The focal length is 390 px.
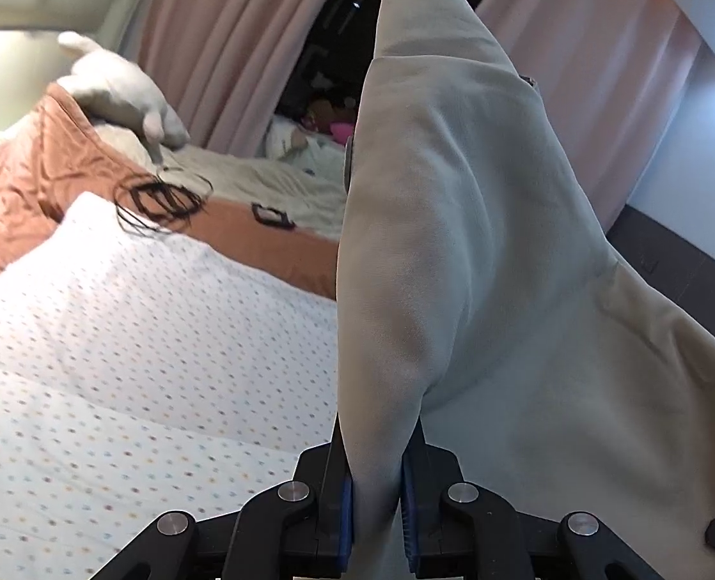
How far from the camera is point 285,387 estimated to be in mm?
708

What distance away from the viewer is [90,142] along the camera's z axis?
2.586ft

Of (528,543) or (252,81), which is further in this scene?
(252,81)

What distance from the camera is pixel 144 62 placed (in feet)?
4.190

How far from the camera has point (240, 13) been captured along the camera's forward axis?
124.2 centimetres

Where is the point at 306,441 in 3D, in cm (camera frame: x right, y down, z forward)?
(-8.6, 25.0, 62.0)

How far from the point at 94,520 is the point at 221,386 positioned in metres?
0.334

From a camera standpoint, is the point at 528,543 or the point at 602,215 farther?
the point at 602,215

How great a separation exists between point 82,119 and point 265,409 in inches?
33.28

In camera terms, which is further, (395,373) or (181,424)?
(181,424)

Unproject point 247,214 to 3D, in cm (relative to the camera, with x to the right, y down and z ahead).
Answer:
(-29.7, -20.5, 103.1)

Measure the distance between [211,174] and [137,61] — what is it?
2.317 feet

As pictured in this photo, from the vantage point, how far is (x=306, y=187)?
151.7 cm

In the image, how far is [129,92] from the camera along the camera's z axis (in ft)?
2.952

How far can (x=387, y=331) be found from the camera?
0.307 ft

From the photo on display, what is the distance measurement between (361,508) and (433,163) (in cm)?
9.5

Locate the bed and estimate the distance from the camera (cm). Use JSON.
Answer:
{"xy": [103, 355], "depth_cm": 52.9}

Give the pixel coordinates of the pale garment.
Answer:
(474, 278)

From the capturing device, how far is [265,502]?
7.2cm
